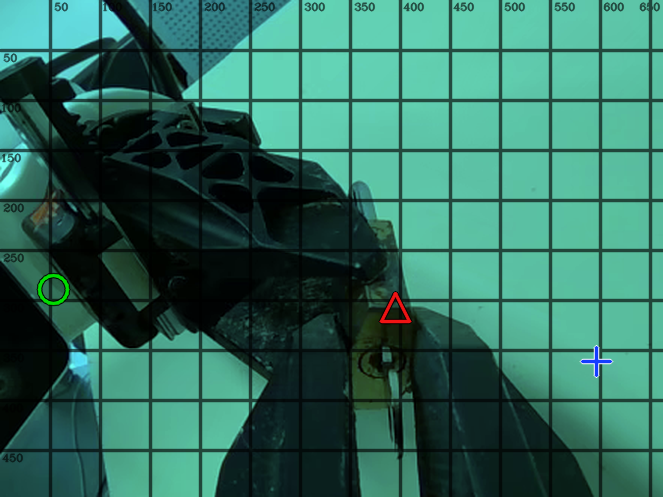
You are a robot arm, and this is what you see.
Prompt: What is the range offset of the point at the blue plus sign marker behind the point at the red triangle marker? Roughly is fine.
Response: 9 centimetres

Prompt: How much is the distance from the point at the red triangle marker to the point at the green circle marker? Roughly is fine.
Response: 10 centimetres

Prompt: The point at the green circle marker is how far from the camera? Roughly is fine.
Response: 16 centimetres

